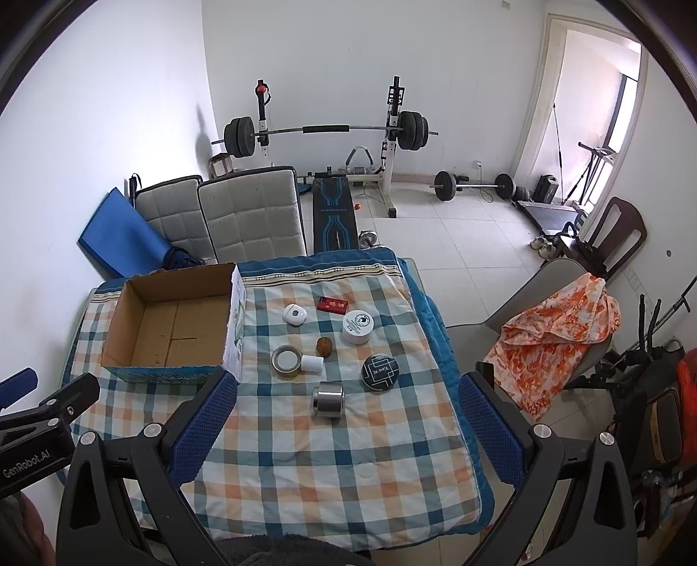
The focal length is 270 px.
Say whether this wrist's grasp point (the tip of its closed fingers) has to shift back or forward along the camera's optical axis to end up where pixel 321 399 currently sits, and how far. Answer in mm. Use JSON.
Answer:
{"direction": "forward", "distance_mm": 325}

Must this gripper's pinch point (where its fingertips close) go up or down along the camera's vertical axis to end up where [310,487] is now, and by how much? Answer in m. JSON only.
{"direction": "down", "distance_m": 0.313}

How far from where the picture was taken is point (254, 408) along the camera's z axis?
0.491m

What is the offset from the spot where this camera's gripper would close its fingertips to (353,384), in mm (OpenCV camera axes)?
(14, 145, 402)

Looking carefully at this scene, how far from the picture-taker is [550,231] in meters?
2.060

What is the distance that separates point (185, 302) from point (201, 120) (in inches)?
71.50

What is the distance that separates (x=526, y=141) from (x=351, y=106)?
1870 millimetres

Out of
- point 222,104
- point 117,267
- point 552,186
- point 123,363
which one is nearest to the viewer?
point 123,363

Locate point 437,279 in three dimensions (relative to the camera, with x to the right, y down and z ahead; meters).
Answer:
(0.611, -0.108, 1.721)

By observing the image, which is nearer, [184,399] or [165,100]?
[184,399]

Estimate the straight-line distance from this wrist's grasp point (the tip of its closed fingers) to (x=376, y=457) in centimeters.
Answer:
40.8

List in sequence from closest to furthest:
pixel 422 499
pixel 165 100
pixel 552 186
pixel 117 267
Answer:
pixel 422 499, pixel 117 267, pixel 165 100, pixel 552 186

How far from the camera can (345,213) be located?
185.5cm

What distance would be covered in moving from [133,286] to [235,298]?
346 mm

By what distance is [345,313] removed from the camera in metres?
0.641

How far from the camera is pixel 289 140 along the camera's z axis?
2.003 m

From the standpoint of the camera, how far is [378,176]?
2301mm

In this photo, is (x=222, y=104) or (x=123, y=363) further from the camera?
(x=222, y=104)

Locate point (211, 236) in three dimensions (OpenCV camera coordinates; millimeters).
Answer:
(-566, -249, 1007)

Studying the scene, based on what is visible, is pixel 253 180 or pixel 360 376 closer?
pixel 360 376

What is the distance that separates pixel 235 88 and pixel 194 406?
97.04 inches

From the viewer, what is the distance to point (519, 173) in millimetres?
2330

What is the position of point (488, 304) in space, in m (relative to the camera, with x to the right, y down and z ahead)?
(0.954, 0.054, 1.614)

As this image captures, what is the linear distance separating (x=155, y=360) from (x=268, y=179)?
2.399 ft

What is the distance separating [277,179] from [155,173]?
0.866m

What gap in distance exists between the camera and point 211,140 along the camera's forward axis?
5.948 feet

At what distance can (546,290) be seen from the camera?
74.1cm
